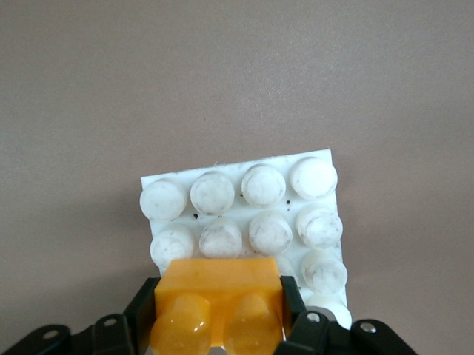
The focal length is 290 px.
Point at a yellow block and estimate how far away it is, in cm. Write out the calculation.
Pixel: (215, 302)
Edges: (156, 306), (281, 306)
Size in the image = 281 − 156 = 125 px
True size ≈ 6.0 cm
Depth = focal length × true size ÷ size in the image = 290 × 6.0 ÷ 125 = 13.9 cm
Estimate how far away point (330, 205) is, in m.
0.19
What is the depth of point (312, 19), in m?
0.18
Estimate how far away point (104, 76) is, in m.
0.19
